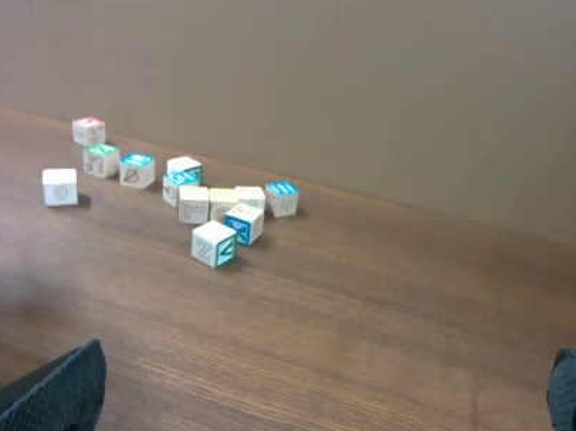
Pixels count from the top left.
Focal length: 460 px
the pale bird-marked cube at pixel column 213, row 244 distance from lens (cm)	42
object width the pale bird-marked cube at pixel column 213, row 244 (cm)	4
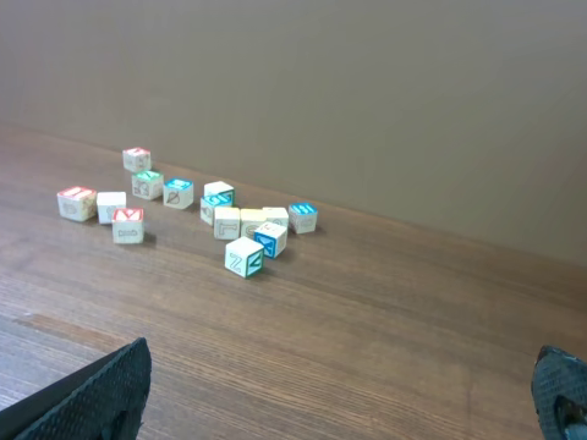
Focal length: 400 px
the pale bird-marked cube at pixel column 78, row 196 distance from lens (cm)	47
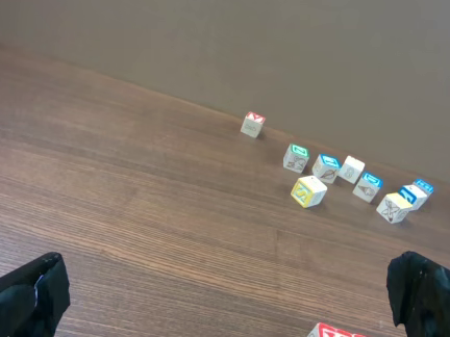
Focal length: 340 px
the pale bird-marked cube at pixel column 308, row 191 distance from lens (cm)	44
